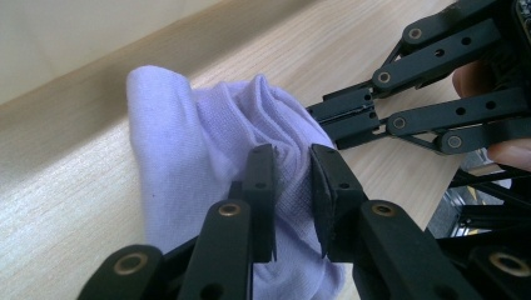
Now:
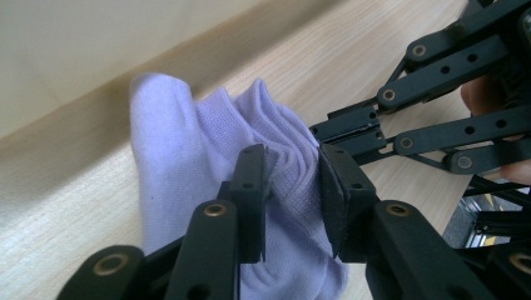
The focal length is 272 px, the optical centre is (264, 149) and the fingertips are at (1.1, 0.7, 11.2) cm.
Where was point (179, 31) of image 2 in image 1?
[178, 9]
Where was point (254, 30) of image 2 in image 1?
[252, 12]
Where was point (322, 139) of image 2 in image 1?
[317, 120]
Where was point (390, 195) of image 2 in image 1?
[381, 180]
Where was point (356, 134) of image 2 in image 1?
[351, 114]
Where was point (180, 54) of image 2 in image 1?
[178, 31]
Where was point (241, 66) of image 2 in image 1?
[238, 47]
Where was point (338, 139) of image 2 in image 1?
[334, 119]
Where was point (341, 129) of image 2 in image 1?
[336, 110]
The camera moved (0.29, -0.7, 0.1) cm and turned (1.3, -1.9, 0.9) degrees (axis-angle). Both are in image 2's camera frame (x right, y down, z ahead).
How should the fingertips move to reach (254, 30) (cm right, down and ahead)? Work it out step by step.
Same point in image 1: (252, 12)
Lens distortion: small, but there's too little parallax to triangulate reliably
Depth ≈ 15.9 cm
Right of the camera = (x - centre x) × depth / focal length = (254 - 264) × 15.9 / 272 = -0.6 cm
Down from the camera = (y - centre y) × depth / focal length = (30 - 149) × 15.9 / 272 = -7.0 cm
Offset = (right, down, depth) - fingertips = (-0.6, -7.0, 15.9) - (1.1, 0.7, 11.2) = (-1.7, -7.7, 4.7) cm
Between the fingers? no
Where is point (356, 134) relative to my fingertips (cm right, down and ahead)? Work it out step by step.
Same point in image 1: (351, 114)
Lens distortion: small
With the camera's turn undone = (351, 114) rotated by (-1.3, 1.9, -0.9) degrees = (360, 118)
Disparity in y = 118 - 134 = -16 px
Pixels from centre = 118 - 149 = -31 px
Depth = (focal length × move down - pixels from centre × move ahead) / disparity = (272 × (-0.7) - (-31) × 0.1) / (-16) = (-190.4 - (-3.1)) / (-16) = -187.3 / (-16) = 11.7 cm
Right of the camera = (x - centre x) × depth / focal length = (356 - 264) × 11.7 / 272 = 4.0 cm
Down from the camera = (y - centre y) × depth / focal length = (134 - 149) × 11.7 / 272 = -0.6 cm
Offset = (right, down, depth) - fingertips = (4.0, -0.6, 11.7) - (1.1, 0.7, 11.2) = (2.9, -1.3, 0.5) cm
Between the fingers? maybe
